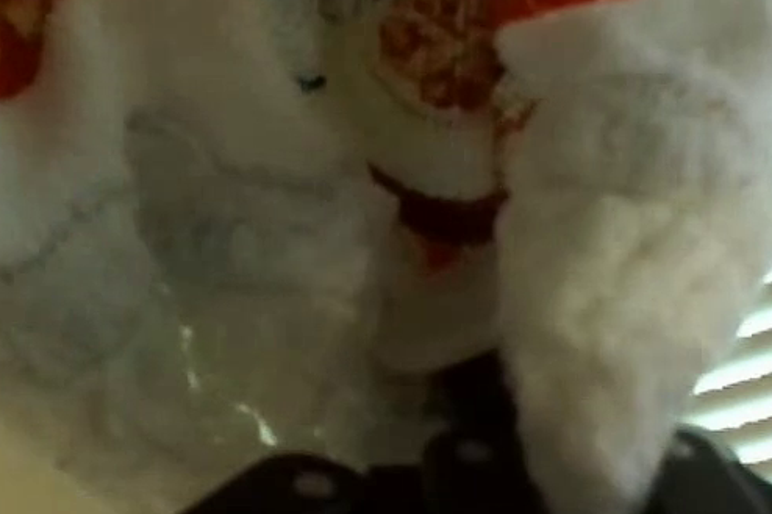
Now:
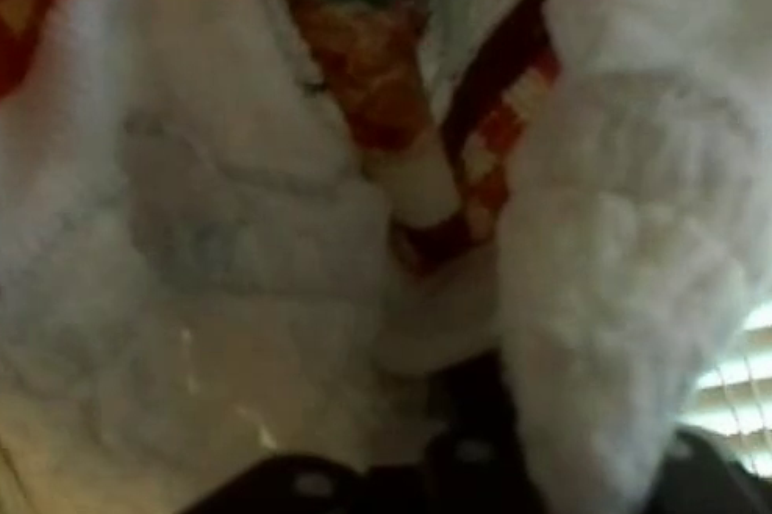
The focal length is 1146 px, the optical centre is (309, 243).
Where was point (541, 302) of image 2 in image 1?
moved
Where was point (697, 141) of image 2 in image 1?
moved
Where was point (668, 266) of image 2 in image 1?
moved
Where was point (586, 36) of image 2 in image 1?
moved
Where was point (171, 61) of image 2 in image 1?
moved
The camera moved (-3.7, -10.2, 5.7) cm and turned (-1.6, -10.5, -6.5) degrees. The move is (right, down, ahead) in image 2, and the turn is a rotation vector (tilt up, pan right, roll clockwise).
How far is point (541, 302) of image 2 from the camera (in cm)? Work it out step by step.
In image 1: it moved, so can't triangulate
Depth: about 12.5 cm
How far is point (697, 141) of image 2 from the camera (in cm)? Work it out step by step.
In image 1: it moved, so can't triangulate
Depth: about 12.6 cm
